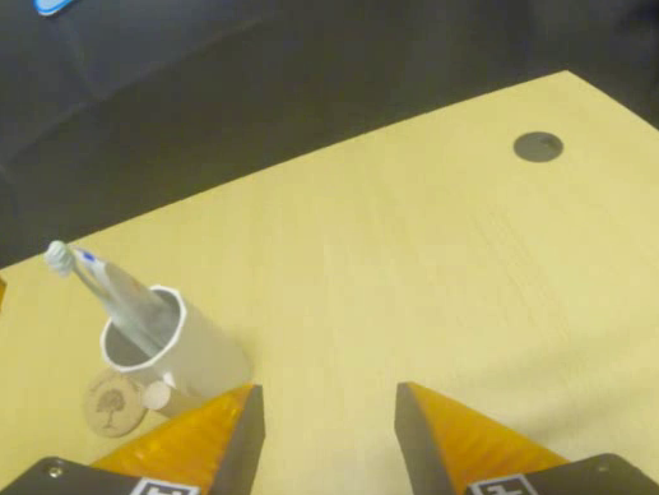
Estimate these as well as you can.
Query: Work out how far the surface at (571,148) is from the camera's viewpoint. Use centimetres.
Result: 37 centimetres
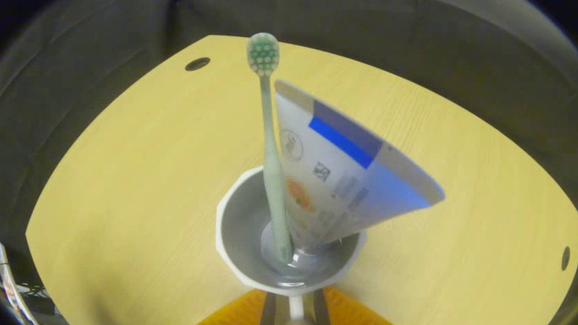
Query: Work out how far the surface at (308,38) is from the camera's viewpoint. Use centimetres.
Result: 45 centimetres
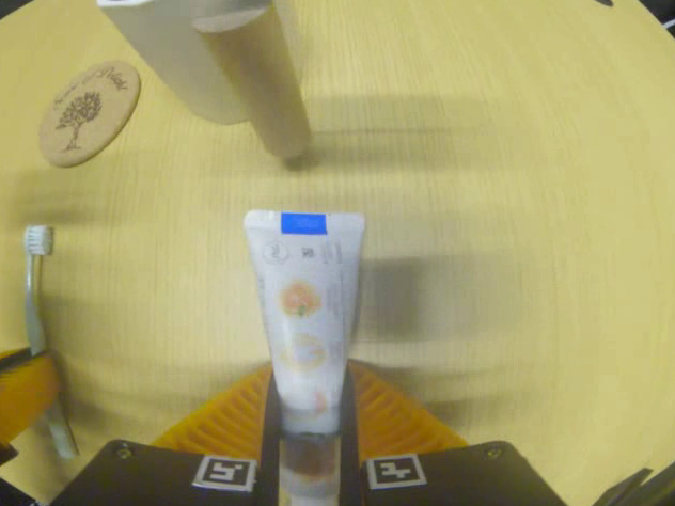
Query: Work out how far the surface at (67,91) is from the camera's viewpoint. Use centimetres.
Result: 17 centimetres
